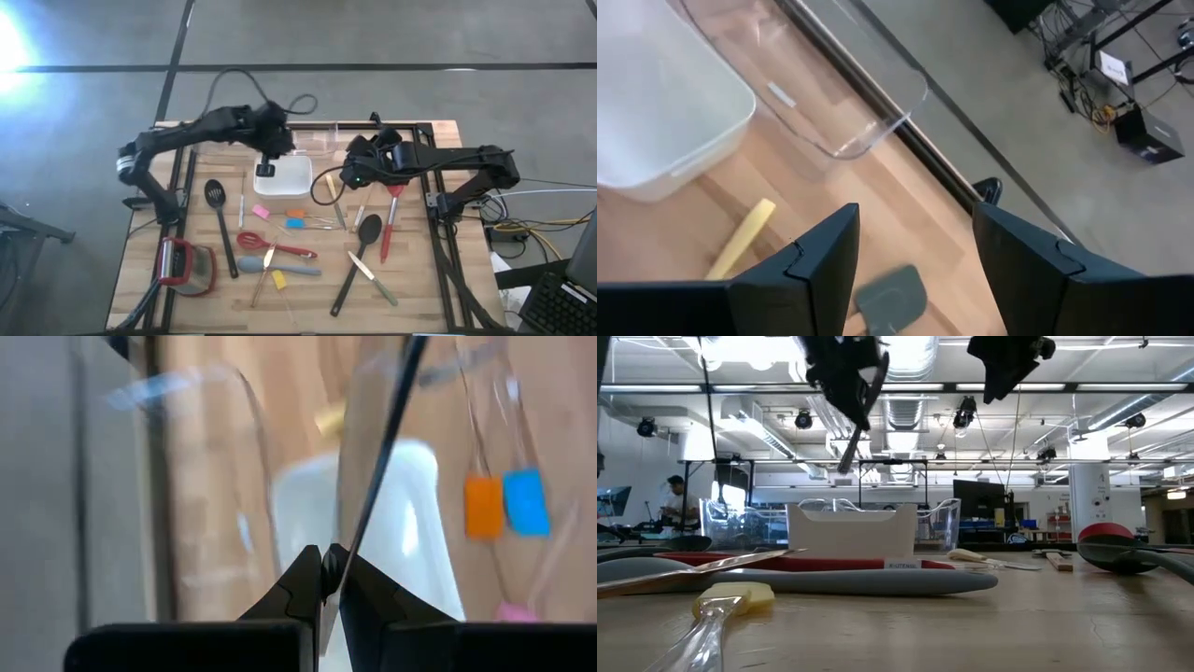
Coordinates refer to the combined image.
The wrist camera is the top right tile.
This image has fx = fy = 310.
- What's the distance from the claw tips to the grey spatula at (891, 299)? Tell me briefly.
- Measured from the fingertips, the grey spatula at (891, 299) is 284mm away.
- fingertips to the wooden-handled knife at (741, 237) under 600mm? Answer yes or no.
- Yes
